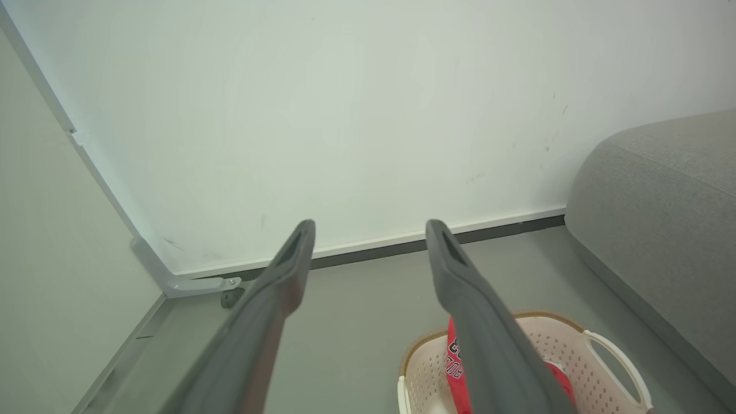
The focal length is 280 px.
depth at point (307, 51): 21.7 inches
distance from camera to point (481, 299): 3.1 inches
true distance point (307, 51) to point (230, 79): 6.7 inches
point (230, 79) depth estimate: 22.2 inches
point (242, 39) vs point (252, 214) farther: Point (252, 214)
point (195, 86) depth estimate: 22.2 inches
